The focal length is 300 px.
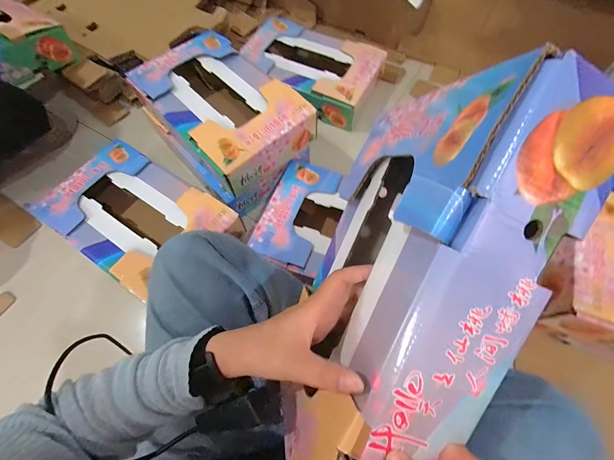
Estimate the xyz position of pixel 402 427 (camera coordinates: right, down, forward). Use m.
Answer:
(0.068, 0.141, 0.212)

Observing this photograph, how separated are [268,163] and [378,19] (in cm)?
71.0

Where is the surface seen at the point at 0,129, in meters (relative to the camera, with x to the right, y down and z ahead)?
(-0.752, -0.247, 0.727)

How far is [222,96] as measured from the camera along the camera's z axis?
79.3 centimetres

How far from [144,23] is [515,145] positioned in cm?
133.4

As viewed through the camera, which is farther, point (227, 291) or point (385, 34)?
point (385, 34)

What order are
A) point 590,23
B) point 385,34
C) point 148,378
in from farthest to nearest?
1. point 385,34
2. point 590,23
3. point 148,378

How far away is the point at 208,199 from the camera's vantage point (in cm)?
64.0

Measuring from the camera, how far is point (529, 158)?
0.181 meters

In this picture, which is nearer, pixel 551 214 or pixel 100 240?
pixel 551 214

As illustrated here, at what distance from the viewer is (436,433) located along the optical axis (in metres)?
0.220

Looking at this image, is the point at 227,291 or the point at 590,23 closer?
the point at 227,291

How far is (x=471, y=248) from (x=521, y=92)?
0.318ft

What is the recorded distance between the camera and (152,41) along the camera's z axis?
108.8cm

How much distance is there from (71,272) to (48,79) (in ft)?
2.423

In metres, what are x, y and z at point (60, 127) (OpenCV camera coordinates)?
(-0.677, -0.281, 0.813)

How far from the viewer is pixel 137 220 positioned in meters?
0.768

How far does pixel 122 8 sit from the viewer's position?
1028 millimetres

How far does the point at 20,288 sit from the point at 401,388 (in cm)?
85.4

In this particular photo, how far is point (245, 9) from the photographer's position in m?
1.060

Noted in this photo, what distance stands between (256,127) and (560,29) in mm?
816

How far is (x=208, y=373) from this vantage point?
26.8cm

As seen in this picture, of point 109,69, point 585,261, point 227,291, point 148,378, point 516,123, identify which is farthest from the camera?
point 109,69
